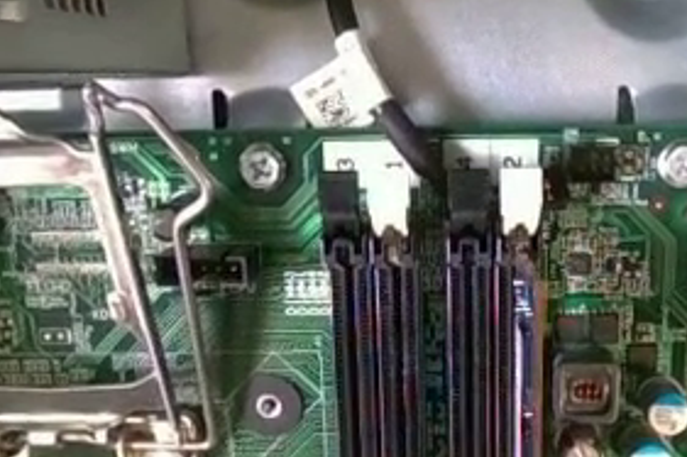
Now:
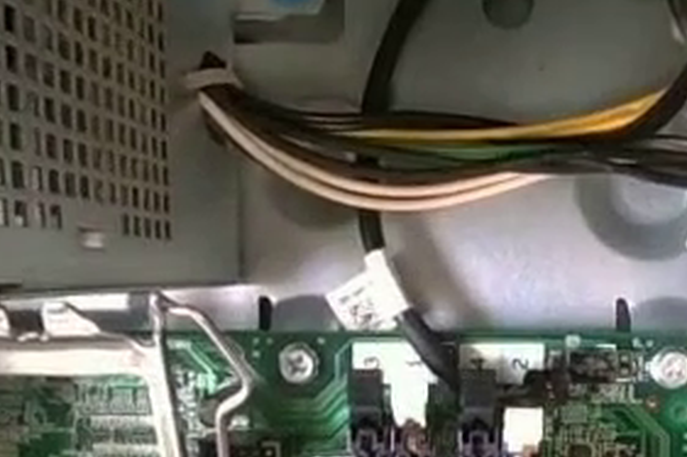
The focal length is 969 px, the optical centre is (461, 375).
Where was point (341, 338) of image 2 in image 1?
[308, 137]
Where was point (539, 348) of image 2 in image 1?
[533, 144]
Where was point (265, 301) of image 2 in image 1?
[219, 96]
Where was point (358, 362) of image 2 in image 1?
[329, 164]
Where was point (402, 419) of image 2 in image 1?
[381, 227]
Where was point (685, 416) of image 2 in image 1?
out of view
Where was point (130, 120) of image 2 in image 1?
out of view
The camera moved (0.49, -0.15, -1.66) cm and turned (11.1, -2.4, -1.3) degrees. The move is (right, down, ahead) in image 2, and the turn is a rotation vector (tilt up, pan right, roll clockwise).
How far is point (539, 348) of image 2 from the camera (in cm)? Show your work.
In image 1: (533, 144)
Lens distortion: small
With the camera's turn undone = (533, 144) rotated by (-11.1, 2.4, 1.3) degrees = (575, 338)
Shift in x = 575 - 539 = 36 px
Pixels from centre = 575 - 461 = 114 px
Depth = (focal length * move right - pixels from centre * move ahead) / shift = (969 * 0.49 - 114 * (-1.66)) / 36 = (474.81 - (-189.24)) / 36 = 664.05 / 36 = 18.4 cm
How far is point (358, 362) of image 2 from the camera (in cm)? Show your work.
In image 1: (329, 164)
Lens distortion: small
With the camera's turn undone = (329, 164) rotated by (-11.1, 2.4, 1.3) degrees = (375, 353)
Shift in x = 375 - 358 = 17 px
Pixels from centre = 375 - 461 = -86 px
Depth = (focal length * move right - pixels from centre * move ahead) / shift = (969 * 0.49 - (-86) * (-1.66)) / 17 = (474.81 - 142.76) / 17 = 332.05 / 17 = 19.5 cm
